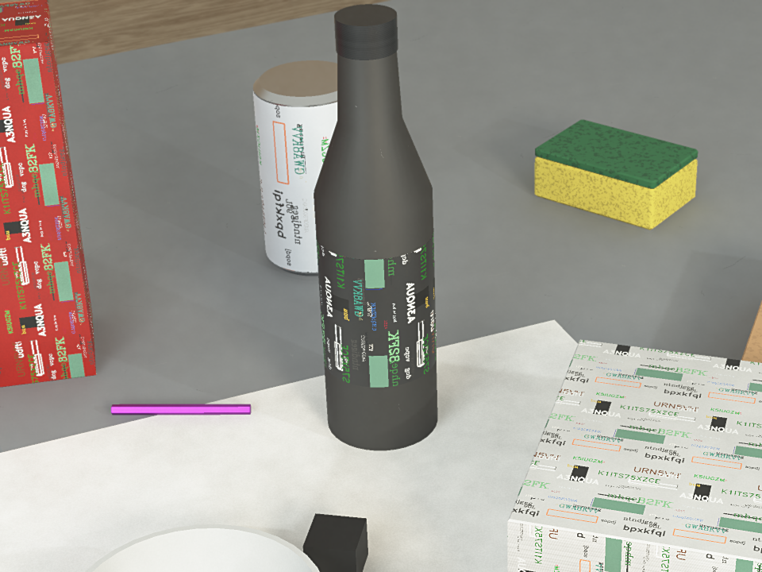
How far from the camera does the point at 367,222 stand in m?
0.803

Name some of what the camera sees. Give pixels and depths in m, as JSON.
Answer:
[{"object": "block", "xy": [337, 543], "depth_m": 0.768}]

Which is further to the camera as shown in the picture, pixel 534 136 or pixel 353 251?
pixel 534 136

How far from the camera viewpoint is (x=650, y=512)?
71.7cm

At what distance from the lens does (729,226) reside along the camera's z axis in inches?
42.35

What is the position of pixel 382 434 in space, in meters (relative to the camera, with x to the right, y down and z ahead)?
(0.001, 0.078, 0.864)

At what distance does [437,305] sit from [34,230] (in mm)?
250

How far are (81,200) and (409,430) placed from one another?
0.381 metres

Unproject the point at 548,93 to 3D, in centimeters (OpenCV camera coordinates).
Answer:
(13.1, -15.0, 127.9)

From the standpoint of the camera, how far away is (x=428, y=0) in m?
1.473

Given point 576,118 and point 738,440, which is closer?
point 738,440

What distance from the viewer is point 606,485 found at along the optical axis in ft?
2.413

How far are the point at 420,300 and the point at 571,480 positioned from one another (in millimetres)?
141

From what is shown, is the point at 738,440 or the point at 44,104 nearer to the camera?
the point at 738,440

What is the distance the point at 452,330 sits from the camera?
97.4 cm

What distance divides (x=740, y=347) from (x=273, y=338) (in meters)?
0.272

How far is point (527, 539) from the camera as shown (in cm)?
71.8

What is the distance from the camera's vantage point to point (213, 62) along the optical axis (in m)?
1.361
